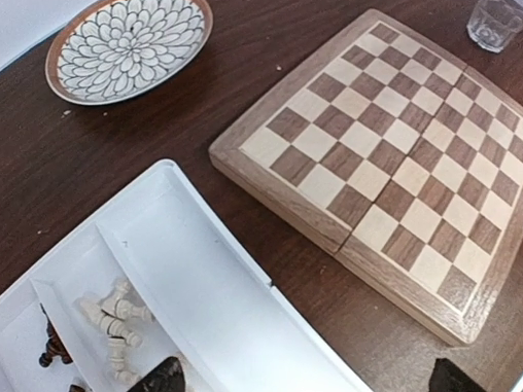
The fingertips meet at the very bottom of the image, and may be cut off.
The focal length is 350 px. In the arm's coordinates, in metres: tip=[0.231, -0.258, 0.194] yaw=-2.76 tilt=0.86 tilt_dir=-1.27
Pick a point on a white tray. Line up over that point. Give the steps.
White tray: pixel (265, 370)
Spot straight below the gripper: (285, 360)
Error right in the picture ≈ -0.017 m
Error up in the picture ≈ -0.009 m
Picture right, in the arm's axes = (cos(yaw), sin(yaw)) = (cos(-2.76), sin(-2.76)) = (-0.928, -0.372)
Picture up, in the arm's axes = (-sin(yaw), cos(yaw)) = (0.372, -0.928)
Move = error right · picture right + error up · picture up = -0.017 · (-0.928, -0.372) + (-0.009) · (0.372, -0.928) = (0.012, 0.015) m
Target = tip + move = (0.231, -0.258) + (0.012, 0.015) = (0.243, -0.243) m
Length of the move = √(0.012² + 0.015²) = 0.019 m
Lined up before the move (within 0.02 m)? 0.019 < 0.02, so yes
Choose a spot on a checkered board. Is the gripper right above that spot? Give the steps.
Checkered board: pixel (385, 148)
Spot straight below the gripper: (285, 360)
Error right in the picture ≈ 0.085 m
Error up in the picture ≈ 0.182 m
Picture right, in the arm's axes = (cos(yaw), sin(yaw)) = (cos(-2.76), sin(-2.76)) = (-0.928, -0.372)
Picture up, in the arm's axes = (-sin(yaw), cos(yaw)) = (0.372, -0.928)
Move = error right · picture right + error up · picture up = 0.085 · (-0.928, -0.372) + 0.182 · (0.372, -0.928) = (-0.011, -0.201) m
Target = tip + move = (0.231, -0.258) + (-0.011, -0.201) = (0.220, -0.459) m
Length of the move = √((-0.011)² + (-0.201)²) = 0.201 m
Lined up (within 0.02 m)? 0.201 ≥ 0.02, so no
